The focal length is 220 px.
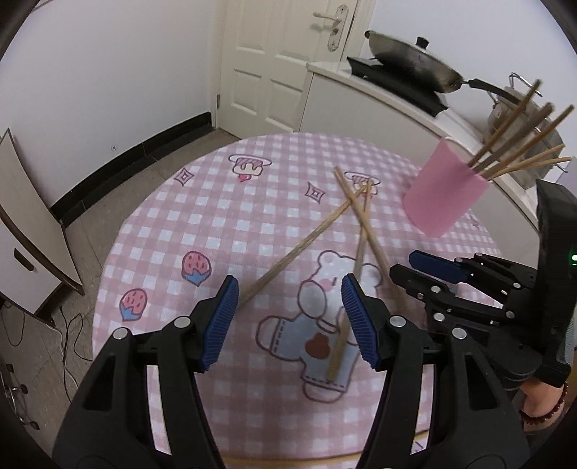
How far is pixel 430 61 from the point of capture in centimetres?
35.7

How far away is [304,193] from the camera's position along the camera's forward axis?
0.832ft

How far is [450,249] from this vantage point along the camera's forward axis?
0.803ft

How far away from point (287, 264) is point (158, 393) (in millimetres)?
156

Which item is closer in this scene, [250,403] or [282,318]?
[250,403]

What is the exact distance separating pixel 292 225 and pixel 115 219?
1.17 metres

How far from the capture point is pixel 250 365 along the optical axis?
13.6 cm

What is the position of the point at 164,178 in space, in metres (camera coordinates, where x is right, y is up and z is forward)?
(-0.745, 0.261, 1.157)

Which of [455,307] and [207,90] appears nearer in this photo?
[455,307]

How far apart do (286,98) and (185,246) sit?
45.84 inches

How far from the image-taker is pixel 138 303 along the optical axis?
0.14 meters

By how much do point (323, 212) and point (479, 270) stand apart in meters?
0.17

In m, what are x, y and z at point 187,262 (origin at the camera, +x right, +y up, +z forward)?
(-0.088, -0.034, 0.176)

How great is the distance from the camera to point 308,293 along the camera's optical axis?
181mm

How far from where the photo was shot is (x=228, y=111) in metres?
1.41

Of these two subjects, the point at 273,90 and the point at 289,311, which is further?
the point at 273,90

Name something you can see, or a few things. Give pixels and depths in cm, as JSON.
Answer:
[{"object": "pink cup", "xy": [445, 195], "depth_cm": 20.8}]

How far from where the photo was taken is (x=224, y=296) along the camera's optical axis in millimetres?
96
